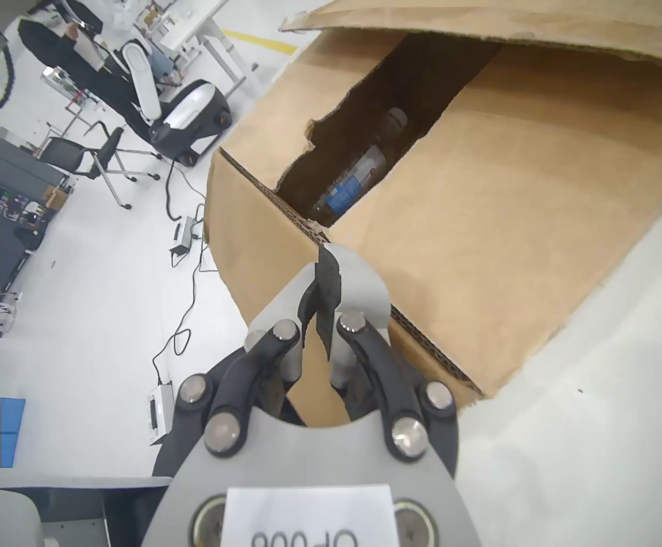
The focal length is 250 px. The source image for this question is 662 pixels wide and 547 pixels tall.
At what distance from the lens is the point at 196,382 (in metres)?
0.07

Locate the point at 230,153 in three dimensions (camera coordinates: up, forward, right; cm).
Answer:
(10.5, 23.4, -8.8)

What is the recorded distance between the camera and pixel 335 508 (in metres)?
0.04

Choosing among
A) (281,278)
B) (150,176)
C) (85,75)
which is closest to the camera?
(281,278)

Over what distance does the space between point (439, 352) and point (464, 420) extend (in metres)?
0.16

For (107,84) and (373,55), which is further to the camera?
(107,84)

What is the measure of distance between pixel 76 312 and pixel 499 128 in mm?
3313

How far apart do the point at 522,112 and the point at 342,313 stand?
0.14 meters

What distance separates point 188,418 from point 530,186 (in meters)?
0.15

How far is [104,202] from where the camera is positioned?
2729mm

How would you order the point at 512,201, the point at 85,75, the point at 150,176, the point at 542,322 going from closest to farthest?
the point at 542,322
the point at 512,201
the point at 85,75
the point at 150,176

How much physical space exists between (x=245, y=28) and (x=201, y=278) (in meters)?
3.25

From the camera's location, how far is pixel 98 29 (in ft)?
4.27

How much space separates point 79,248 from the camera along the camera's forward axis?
2.71 metres

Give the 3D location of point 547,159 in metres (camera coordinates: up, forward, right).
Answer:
(0.047, 0.104, 0.103)

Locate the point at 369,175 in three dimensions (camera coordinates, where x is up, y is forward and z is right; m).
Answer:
(0.106, 0.296, 0.056)

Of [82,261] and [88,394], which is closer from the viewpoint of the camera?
[88,394]

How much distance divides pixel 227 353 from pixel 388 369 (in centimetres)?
119.7

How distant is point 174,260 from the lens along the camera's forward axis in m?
1.59

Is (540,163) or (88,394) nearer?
(540,163)

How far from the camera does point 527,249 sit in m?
0.10

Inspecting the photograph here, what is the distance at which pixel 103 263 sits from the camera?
2.22 metres

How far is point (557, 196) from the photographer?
97 millimetres
